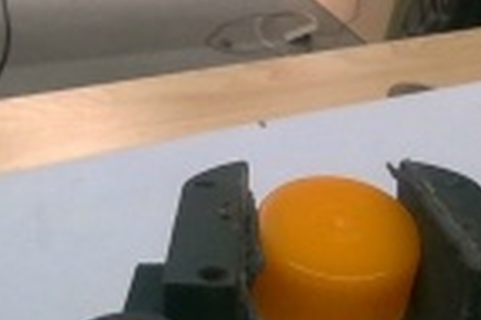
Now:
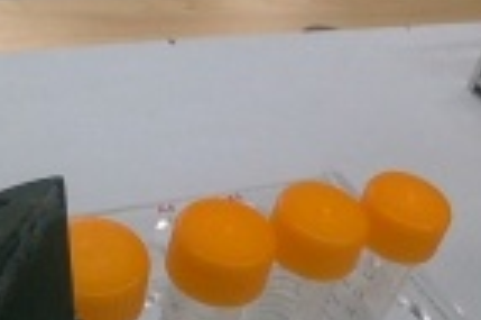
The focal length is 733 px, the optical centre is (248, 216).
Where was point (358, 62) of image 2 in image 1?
[451, 126]
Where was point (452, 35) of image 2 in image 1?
out of view
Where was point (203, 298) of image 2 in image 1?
out of view
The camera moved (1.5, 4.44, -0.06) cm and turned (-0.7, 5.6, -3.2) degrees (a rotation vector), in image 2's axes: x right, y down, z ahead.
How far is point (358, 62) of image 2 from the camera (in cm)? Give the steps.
Same point in image 1: (451, 126)
Lens distortion: small
Corrected for the turn = (451, 126) rotated by (0.7, -5.6, 3.2) degrees = (381, 128)
Parallax in y = 128 - 62 = 66 px
Pixels from centre = 128 - 216 = -88 px
Depth = (focal length * move down - pixels from centre * move ahead) / parallax = (733 * 4.44 - (-88) * (-0.06)) / 66 = (3254.52 - 5.28) / 66 = 3249.24 / 66 = 49.2 cm
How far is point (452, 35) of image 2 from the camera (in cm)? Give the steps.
Same point in image 1: out of view, so can't triangulate
Depth ~ 55.5 cm
